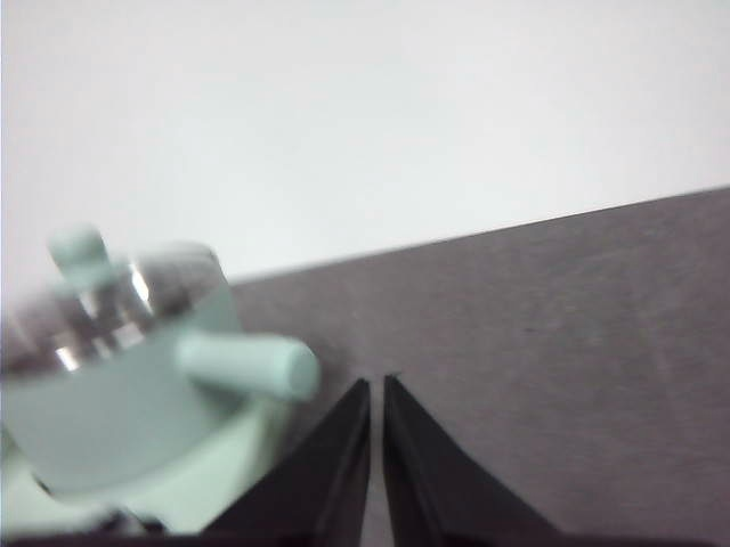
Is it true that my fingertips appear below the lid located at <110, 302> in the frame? yes
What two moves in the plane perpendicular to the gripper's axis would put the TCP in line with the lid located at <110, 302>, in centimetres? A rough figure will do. left: 18 cm, down: 7 cm
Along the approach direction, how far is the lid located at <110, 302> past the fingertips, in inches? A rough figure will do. approximately 8 in
